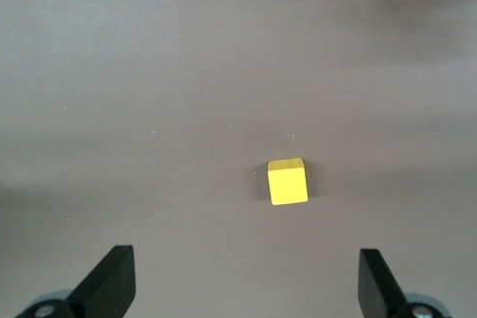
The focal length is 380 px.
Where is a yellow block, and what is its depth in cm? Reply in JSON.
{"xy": [287, 175], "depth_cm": 51.2}
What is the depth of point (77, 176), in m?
0.567
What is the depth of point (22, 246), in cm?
58.8
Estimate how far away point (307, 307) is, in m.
0.608
